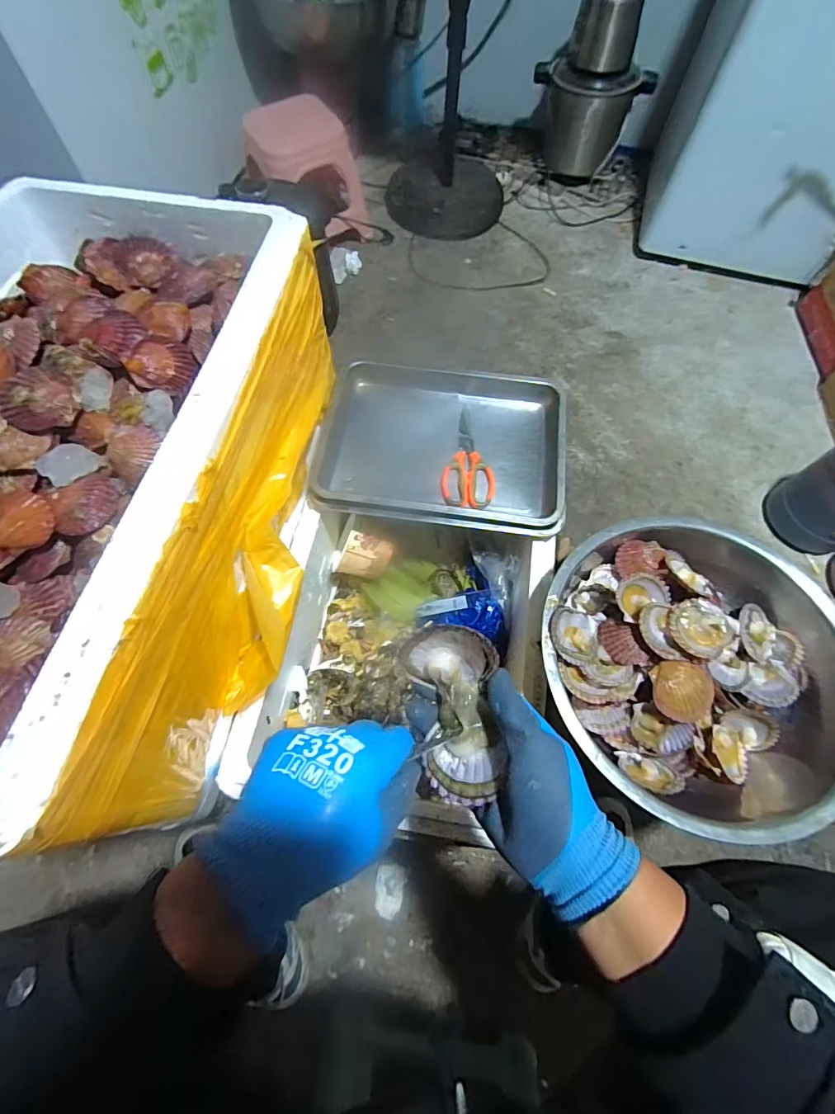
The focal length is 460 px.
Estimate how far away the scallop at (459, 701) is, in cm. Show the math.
Opposite edges: (448, 625), (458, 805)
Physical span ≈ 13.9 cm
Apparent span = √((458 - 448)² + (805 - 625)²) = 180 px
Distance = focal length × physical span / apparent span = 460 × 13.9 / 180 = 35.5 cm
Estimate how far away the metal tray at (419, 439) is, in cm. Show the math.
Opposite edges: (322, 432), (564, 462)
Physical span ≈ 39.9 cm
Apparent span = √((564 - 322)² + (462 - 432)²) = 244 px
Distance = focal length × physical span / apparent span = 460 × 39.9 / 244 = 75.2 cm
